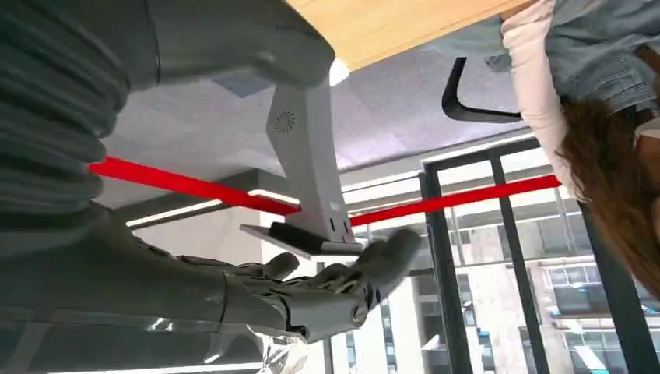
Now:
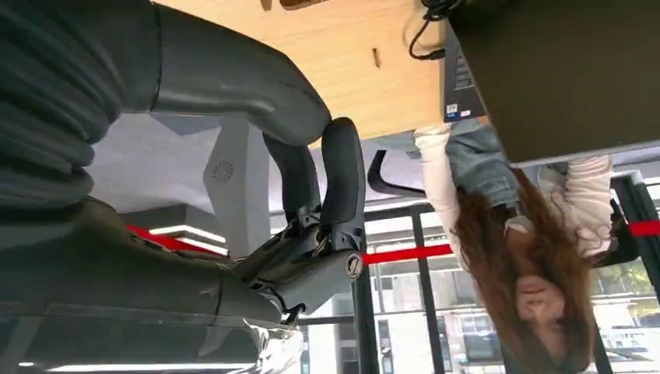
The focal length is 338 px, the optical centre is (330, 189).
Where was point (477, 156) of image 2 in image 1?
[590, 48]
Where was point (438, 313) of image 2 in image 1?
[526, 264]
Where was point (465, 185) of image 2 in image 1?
[571, 91]
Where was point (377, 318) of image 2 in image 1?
[458, 271]
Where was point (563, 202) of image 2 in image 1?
out of view
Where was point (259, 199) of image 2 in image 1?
[323, 142]
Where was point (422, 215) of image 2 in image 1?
[502, 158]
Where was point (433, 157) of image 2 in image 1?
[528, 57]
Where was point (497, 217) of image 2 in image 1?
[624, 126]
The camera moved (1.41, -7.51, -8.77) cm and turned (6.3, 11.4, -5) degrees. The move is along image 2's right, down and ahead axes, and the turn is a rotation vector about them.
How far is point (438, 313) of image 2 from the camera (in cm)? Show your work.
In image 1: (526, 264)
Lens distortion: small
With the camera's turn undone = (526, 264) rotated by (-6.3, -11.4, 5) degrees = (441, 309)
Shift in y = 309 − 313 = -4 px, too small to triangulate
Depth ≈ 326.6 cm
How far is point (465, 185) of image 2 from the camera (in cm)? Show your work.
In image 1: (571, 91)
Lens distortion: small
With the camera's turn undone = (571, 91) rotated by (-6.3, -11.4, 5) degrees = (482, 154)
Shift in y = 154 − 185 = -31 px
Pixels from centre = 154 − 189 = -35 px
Depth = (focal length × move down − pixels from centre × move ahead) / shift = (338 × (-7.51) − (-35) × (-8.77)) / (-31) = (-2538.38 − 306.95) / (-31) = -2845.33 / (-31) = 91.8 cm
